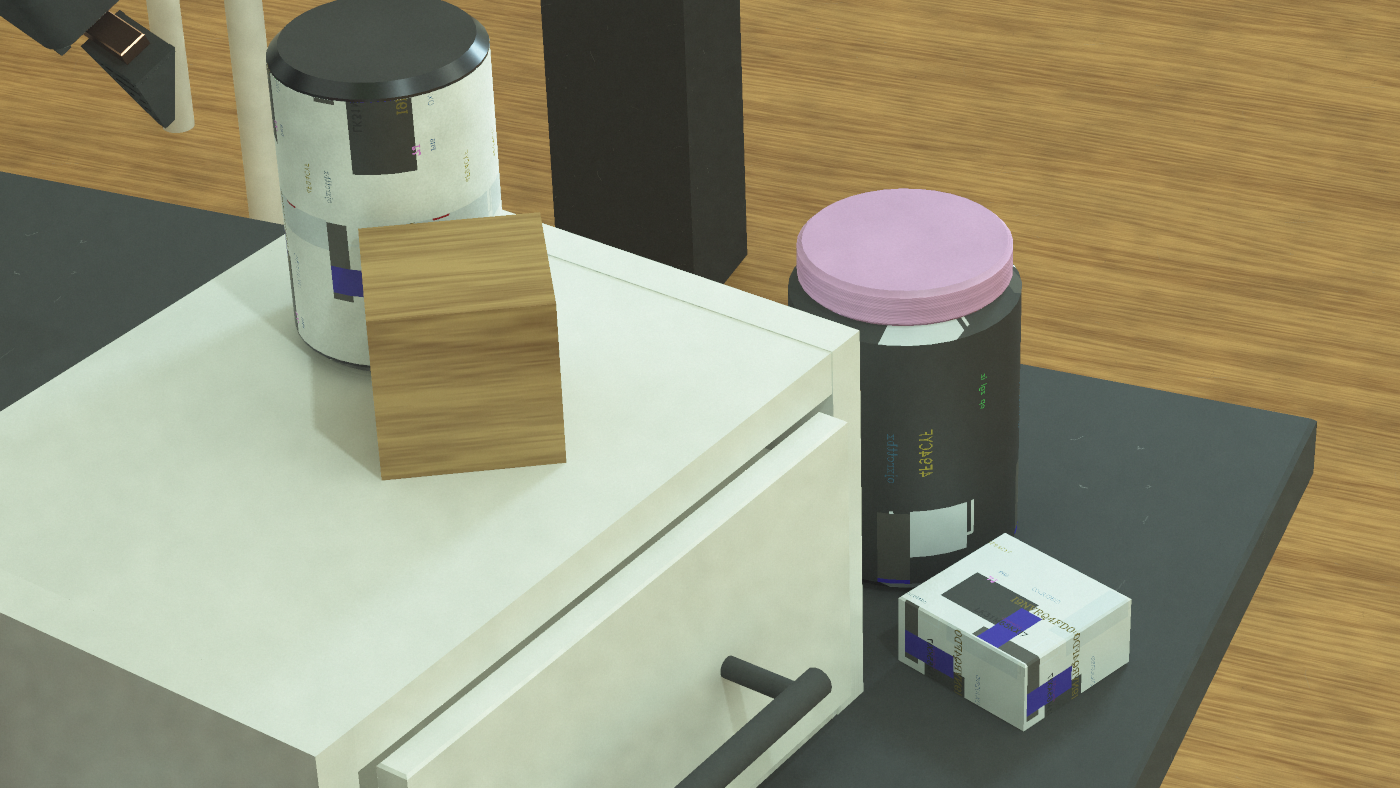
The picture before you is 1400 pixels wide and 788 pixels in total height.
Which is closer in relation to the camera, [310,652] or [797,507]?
[310,652]

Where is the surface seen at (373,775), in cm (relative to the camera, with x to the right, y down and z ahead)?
(-11.4, 13.3, 120.4)

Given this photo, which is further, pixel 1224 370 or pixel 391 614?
pixel 1224 370

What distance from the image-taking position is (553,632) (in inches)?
42.35

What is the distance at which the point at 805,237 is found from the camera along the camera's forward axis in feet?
4.224

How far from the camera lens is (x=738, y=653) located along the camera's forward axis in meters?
1.159

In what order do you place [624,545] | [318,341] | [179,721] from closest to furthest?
[179,721] → [624,545] → [318,341]

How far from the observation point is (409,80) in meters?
1.116

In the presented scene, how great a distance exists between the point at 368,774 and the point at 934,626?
213 millimetres

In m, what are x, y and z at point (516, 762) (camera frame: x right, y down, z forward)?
(-0.056, 0.113, 1.064)

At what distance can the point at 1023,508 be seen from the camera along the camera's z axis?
1.366 m

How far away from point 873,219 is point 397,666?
34.0 cm

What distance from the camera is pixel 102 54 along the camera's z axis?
1.269 meters

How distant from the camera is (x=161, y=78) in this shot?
4.174 feet

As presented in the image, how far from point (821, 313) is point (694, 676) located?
18.7cm

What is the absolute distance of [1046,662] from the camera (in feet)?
4.061

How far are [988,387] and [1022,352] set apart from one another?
4.569 feet
